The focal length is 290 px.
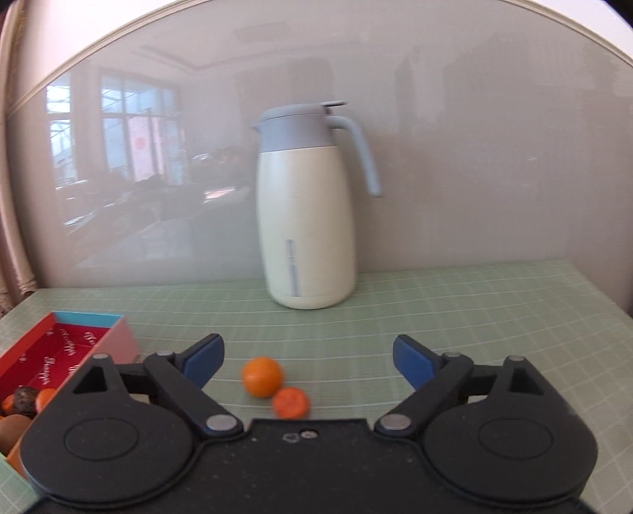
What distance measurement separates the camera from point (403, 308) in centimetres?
37.4

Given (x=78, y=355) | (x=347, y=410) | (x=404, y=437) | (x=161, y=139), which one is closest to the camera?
(x=404, y=437)

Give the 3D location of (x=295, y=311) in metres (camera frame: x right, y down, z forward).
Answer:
(-0.021, 0.058, 0.399)

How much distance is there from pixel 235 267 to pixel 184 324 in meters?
0.17

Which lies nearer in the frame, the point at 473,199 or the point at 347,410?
the point at 347,410

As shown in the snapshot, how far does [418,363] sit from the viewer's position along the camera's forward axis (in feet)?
0.34

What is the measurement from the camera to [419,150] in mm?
422

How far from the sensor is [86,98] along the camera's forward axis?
0.41 m

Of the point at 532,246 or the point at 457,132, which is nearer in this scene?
the point at 457,132

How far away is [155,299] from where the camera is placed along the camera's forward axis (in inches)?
18.04

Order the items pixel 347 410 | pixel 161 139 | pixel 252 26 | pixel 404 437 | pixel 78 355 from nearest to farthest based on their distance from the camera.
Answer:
pixel 404 437 < pixel 347 410 < pixel 78 355 < pixel 252 26 < pixel 161 139

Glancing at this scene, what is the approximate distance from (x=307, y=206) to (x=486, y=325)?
267mm

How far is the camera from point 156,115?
1.402 ft

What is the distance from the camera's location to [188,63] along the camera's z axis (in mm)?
389

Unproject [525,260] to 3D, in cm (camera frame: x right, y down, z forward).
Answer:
(41.7, -1.7, 46.3)

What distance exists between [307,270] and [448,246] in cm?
26.9

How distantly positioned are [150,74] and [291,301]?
48.5cm

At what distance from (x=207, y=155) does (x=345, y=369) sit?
0.40 m

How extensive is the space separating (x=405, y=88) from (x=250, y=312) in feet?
1.37

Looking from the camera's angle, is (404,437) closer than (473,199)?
Yes

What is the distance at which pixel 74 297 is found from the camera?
0.48 meters

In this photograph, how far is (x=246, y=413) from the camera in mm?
241

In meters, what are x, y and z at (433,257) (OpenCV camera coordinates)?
(0.214, -0.021, 0.485)
